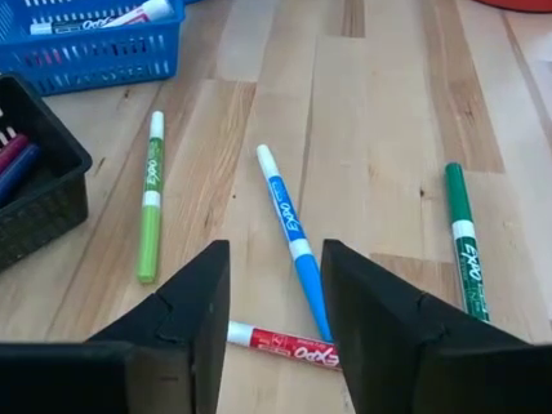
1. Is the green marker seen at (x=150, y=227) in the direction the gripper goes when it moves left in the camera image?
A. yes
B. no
A. yes
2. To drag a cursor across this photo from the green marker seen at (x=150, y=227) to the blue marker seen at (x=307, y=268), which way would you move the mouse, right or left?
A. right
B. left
A. right
